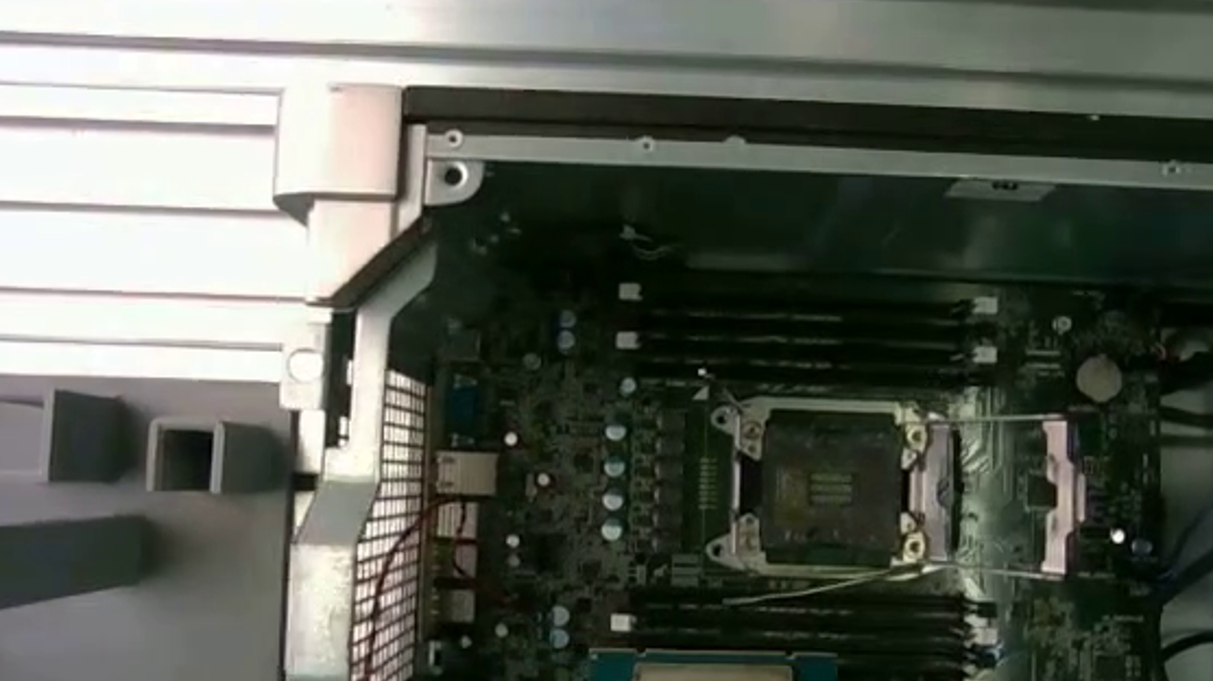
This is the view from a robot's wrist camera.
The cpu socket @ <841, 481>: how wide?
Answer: 9.3 centimeters
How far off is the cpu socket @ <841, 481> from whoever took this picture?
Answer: 36.7 centimeters
